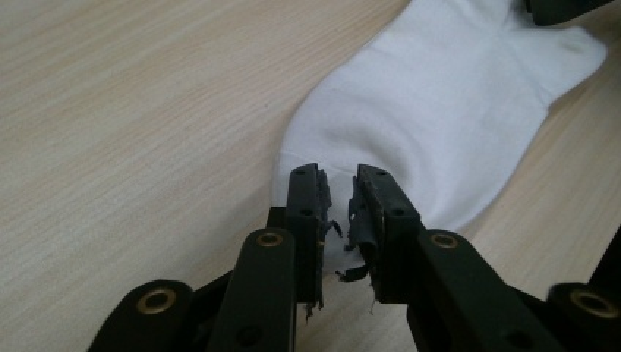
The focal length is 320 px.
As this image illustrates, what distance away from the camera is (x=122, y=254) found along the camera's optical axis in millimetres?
103

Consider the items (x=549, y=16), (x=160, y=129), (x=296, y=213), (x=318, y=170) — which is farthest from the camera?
(x=549, y=16)

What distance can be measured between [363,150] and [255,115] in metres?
0.048

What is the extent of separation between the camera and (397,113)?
0.126 m

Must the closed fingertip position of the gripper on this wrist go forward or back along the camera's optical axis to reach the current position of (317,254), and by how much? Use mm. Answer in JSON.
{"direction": "back", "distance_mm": 41}

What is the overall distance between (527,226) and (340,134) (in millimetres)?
92

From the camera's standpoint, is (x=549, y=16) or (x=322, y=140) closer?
(x=322, y=140)

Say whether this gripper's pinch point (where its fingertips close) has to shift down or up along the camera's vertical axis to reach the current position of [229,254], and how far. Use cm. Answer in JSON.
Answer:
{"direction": "down", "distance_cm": 1.9}

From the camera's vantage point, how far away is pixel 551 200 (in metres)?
0.141

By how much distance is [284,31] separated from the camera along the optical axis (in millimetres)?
149

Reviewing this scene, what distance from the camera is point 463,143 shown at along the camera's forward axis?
12.9 cm

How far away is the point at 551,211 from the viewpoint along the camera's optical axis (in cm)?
13.9

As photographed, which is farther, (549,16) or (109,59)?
(549,16)

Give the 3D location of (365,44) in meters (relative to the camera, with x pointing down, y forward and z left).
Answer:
(-0.061, 0.148, -0.025)

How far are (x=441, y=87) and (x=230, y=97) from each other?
9.3 cm

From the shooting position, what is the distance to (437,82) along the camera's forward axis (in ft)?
0.470

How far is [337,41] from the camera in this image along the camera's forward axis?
0.499ft

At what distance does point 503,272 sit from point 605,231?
5.9 centimetres

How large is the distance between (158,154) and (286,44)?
7.5 cm

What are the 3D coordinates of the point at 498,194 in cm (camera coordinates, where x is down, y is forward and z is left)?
(0.8, 13.2, -7.9)

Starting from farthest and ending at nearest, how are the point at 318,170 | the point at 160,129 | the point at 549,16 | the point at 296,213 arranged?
the point at 549,16
the point at 160,129
the point at 318,170
the point at 296,213

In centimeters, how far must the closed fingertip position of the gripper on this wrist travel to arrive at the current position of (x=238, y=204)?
3.6

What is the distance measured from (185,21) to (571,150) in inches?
7.58

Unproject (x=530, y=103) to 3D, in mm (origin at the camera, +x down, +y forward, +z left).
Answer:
(-34, 149, -104)

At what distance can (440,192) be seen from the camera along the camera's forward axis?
0.113m

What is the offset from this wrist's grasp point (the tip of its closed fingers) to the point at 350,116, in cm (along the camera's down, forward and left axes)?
(-2.9, 0.2, -0.5)
